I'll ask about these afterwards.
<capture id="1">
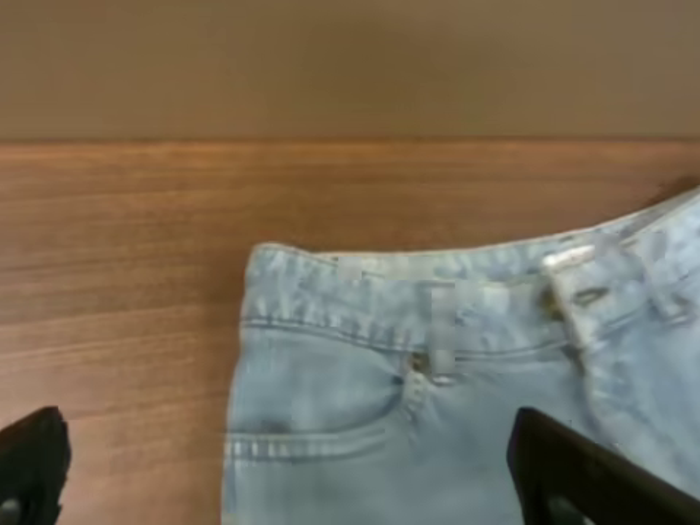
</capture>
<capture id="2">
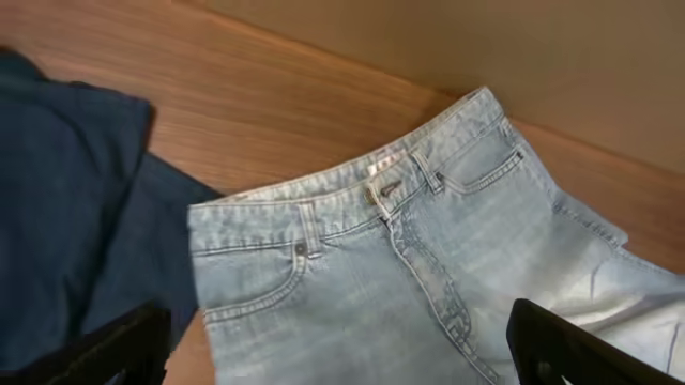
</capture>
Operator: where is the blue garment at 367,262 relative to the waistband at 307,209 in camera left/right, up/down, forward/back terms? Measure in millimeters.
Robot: right 57, down 52, forward 7
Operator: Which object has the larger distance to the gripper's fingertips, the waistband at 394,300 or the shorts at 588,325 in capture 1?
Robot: shorts
